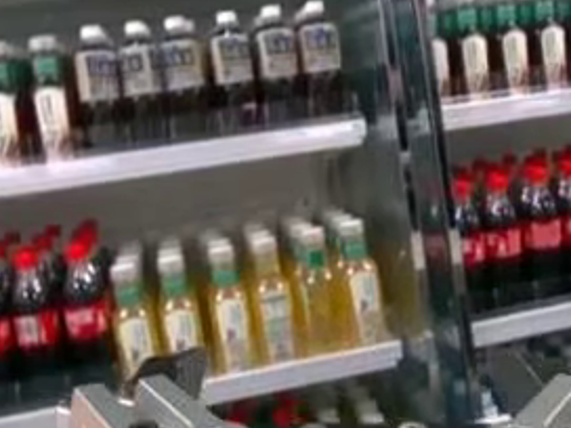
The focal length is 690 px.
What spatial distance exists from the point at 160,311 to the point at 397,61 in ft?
1.70

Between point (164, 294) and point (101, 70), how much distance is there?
0.35 m

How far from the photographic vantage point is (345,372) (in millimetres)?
1082

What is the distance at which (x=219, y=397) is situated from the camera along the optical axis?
105.4 centimetres

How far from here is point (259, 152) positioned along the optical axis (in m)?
1.05

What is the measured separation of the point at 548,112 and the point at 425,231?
1.084ft

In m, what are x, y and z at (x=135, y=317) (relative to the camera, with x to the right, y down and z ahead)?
(-0.225, 0.156, 1.054)

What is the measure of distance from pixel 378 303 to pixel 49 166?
544 mm

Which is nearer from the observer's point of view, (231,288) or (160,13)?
(231,288)

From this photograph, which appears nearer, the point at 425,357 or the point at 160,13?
the point at 425,357

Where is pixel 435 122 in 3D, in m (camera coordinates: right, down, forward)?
(0.222, -0.135, 1.013)

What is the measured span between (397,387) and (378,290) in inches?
6.38

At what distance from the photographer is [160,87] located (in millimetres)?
1080

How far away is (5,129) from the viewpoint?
1034 mm

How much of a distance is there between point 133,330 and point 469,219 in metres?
0.57

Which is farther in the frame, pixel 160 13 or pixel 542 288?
pixel 160 13

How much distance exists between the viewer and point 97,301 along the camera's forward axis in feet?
3.45

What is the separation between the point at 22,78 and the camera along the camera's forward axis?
1051 mm

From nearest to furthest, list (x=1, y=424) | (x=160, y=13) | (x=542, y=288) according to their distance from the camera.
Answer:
(x=1, y=424), (x=542, y=288), (x=160, y=13)

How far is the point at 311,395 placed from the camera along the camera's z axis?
49.62 inches

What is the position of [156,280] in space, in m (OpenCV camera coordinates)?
(-0.203, 0.104, 1.109)

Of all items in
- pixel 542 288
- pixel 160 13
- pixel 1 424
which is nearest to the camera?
pixel 1 424

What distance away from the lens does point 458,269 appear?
40.62 inches
